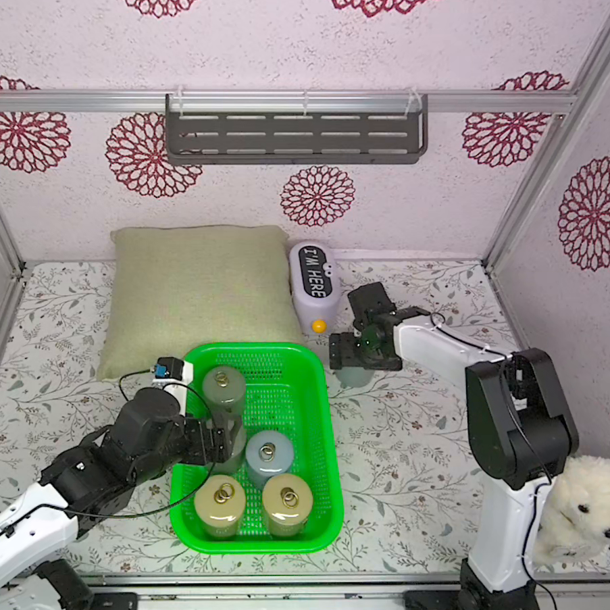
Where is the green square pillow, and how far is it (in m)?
(223, 285), 1.019 m
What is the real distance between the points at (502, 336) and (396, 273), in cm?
27.3
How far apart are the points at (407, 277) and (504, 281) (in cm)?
25.6
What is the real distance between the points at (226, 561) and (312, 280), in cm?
56.2
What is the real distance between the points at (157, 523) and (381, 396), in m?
0.490
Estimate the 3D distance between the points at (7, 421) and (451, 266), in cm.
106.6
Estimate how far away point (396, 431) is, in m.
0.957
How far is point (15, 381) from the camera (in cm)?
103.2
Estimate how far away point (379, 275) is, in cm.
122.1
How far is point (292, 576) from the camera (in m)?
0.808
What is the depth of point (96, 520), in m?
0.543
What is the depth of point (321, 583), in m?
0.817
